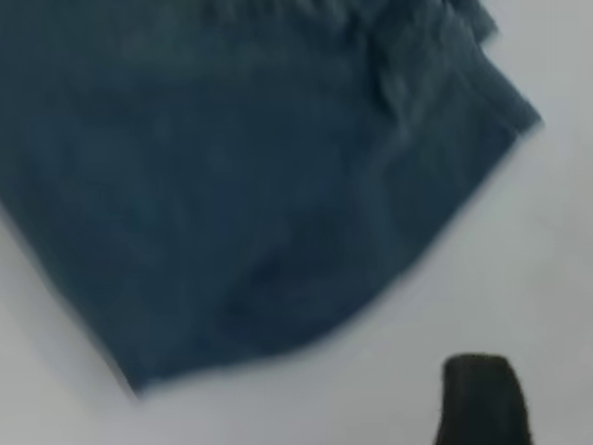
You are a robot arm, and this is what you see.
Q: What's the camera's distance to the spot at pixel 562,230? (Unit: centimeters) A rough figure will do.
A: About 62 centimeters
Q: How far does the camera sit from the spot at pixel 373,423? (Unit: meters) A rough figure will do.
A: About 0.56 meters
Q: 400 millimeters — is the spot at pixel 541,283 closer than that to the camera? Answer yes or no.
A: No
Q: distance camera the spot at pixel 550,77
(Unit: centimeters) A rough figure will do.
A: About 63 centimeters
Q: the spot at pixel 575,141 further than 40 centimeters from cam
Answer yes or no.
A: Yes
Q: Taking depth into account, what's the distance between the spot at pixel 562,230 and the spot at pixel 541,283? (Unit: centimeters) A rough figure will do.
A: About 3 centimeters
